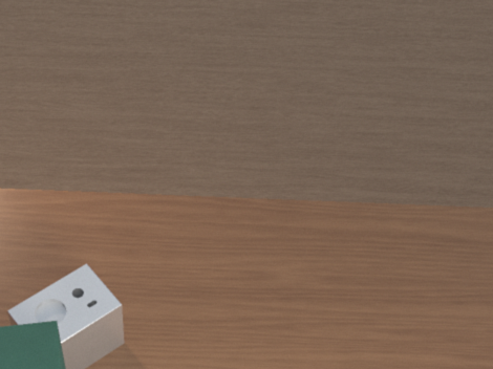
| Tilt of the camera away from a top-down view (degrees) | 40° |
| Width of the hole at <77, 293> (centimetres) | 1.2 centimeters |
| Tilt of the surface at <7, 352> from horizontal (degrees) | 0° |
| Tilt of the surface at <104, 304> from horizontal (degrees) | 0° |
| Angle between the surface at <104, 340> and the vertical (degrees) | 0° |
